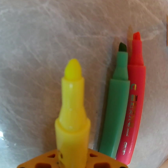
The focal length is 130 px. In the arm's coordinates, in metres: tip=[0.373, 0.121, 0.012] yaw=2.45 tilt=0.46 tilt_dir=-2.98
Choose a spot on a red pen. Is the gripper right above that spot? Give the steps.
Red pen: at (135, 98)
Going straight down, the gripper lands at: (70, 146)
Gap right in the picture: about 0.045 m
Gap up in the picture: about 0.038 m
Picture right, in the arm's axes = (cos(yaw), sin(yaw)) = (cos(2.45), sin(2.45)) = (-0.770, 0.638)
Picture up, in the arm's axes = (-sin(yaw), cos(yaw)) = (-0.638, -0.770)
Move = gap right * picture right + gap up * picture up = 0.045 * (-0.770, 0.638) + 0.038 * (-0.638, -0.770) = (-0.059, -0.001) m
New position = tip + move = (0.373, 0.121) + (-0.059, -0.001) = (0.314, 0.120) m
Distance to move = sqrt((-0.059)^2 + (-0.001)^2) = 0.059 m
Lined up (within 0.02 m)? 0.059 >= 0.02, so no
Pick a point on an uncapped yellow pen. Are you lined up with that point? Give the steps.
Uncapped yellow pen: at (73, 101)
Going straight down, the gripper lands at: (70, 146)
Gap right in the picture: about -0.010 m (measured in the arm's xy plane; from this camera angle, the point appears right of the landing spot)
Gap up in the picture: about 0.046 m
Picture right, in the arm's axes = (cos(yaw), sin(yaw)) = (cos(2.45), sin(2.45)) = (-0.770, 0.638)
Picture up, in the arm's axes = (-sin(yaw), cos(yaw)) = (-0.638, -0.770)
Move = gap right * picture right + gap up * picture up = -0.010 * (-0.770, 0.638) + 0.046 * (-0.638, -0.770) = (-0.022, -0.042) m
New position = tip + move = (0.373, 0.121) + (-0.022, -0.042) = (0.351, 0.079) m
Distance to move = sqrt((-0.022)^2 + (-0.042)^2) = 0.047 m
Lined up (within 0.02 m)? 0.047 >= 0.02, so no
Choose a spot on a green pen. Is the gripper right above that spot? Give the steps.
Green pen: at (118, 98)
Going straight down, the gripper lands at: (70, 146)
Gap right in the picture: about 0.030 m
Gap up in the picture: about 0.039 m
Picture right, in the arm's axes = (cos(yaw), sin(yaw)) = (cos(2.45), sin(2.45)) = (-0.770, 0.638)
Picture up, in the arm's axes = (-sin(yaw), cos(yaw)) = (-0.638, -0.770)
Move = gap right * picture right + gap up * picture up = 0.030 * (-0.770, 0.638) + 0.039 * (-0.638, -0.770) = (-0.048, -0.011) m
New position = tip + move = (0.373, 0.121) + (-0.048, -0.011) = (0.325, 0.110) m
Distance to move = sqrt((-0.048)^2 + (-0.011)^2) = 0.049 m
Lined up (within 0.02 m)? 0.049 >= 0.02, so no
